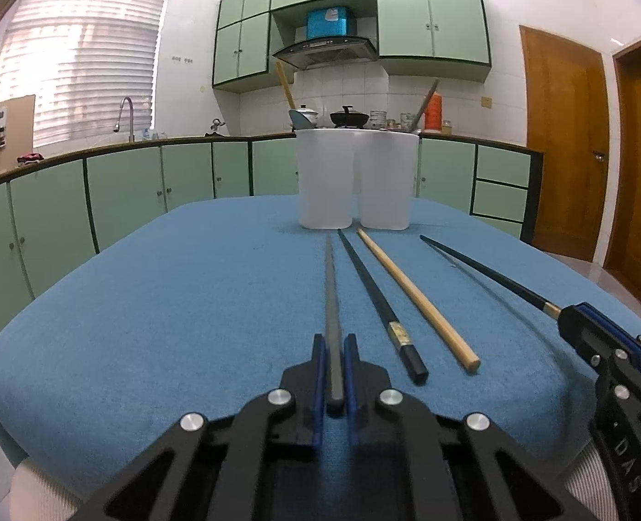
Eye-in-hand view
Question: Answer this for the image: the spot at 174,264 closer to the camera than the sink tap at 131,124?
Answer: yes

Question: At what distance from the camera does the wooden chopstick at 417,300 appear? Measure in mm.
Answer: Relative to the camera, the wooden chopstick at 417,300 sits at a depth of 163 millimeters.

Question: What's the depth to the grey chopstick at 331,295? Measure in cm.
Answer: The grey chopstick at 331,295 lies at roughly 17.0 centimeters from the camera.

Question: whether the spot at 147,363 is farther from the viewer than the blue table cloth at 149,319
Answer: no

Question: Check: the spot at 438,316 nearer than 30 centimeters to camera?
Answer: yes

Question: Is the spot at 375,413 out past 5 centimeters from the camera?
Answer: yes

